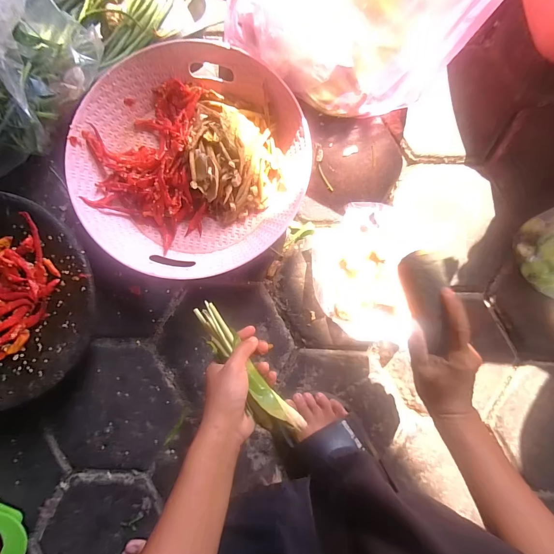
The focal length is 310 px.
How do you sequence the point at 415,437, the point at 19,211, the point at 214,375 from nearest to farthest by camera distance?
the point at 214,375
the point at 19,211
the point at 415,437

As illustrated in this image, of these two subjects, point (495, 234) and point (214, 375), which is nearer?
point (214, 375)

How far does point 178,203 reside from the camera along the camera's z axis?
0.46m

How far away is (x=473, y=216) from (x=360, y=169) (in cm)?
19.2

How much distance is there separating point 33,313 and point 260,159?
401mm

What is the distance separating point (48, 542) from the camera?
476 millimetres

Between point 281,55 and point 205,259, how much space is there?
302 millimetres

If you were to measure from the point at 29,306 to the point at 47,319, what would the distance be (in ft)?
0.10

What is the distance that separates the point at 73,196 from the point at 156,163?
0.12m

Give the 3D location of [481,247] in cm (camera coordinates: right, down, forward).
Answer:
(32.1, -4.6, 48.6)

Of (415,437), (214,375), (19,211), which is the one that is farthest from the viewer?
(415,437)

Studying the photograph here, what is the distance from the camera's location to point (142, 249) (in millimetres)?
466

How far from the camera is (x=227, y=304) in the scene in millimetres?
493

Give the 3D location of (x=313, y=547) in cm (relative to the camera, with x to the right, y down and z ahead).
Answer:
(3.0, 22.2, 25.4)

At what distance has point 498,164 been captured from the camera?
1.591 feet

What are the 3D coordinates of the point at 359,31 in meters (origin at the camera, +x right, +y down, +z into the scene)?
(0.108, -0.319, 0.402)

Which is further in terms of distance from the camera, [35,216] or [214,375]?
[35,216]

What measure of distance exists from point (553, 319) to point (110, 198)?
0.71 m

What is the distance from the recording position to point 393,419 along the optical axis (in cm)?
48.9

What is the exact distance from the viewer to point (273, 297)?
1.663 feet

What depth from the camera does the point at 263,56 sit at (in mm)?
431

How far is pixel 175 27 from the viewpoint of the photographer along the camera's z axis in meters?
0.49

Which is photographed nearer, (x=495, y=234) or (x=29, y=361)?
(x=29, y=361)
